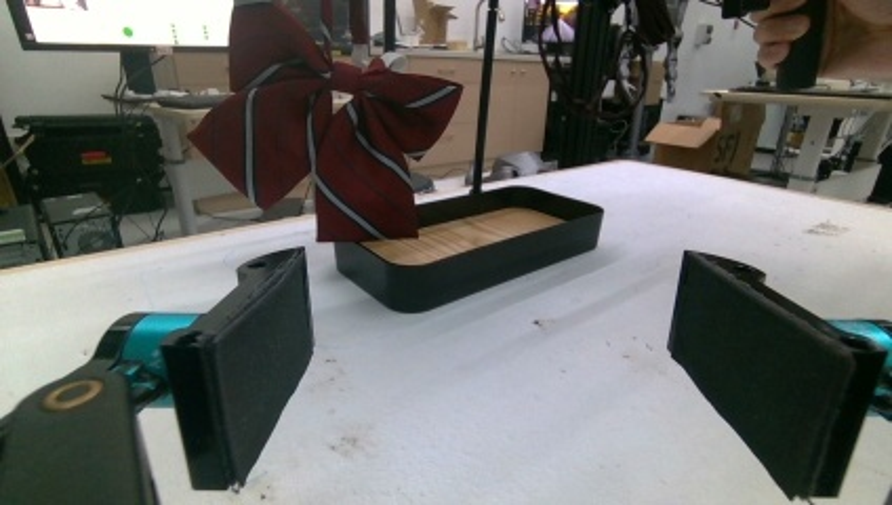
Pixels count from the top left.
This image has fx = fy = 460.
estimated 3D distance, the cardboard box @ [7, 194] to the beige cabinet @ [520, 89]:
290.6 centimeters
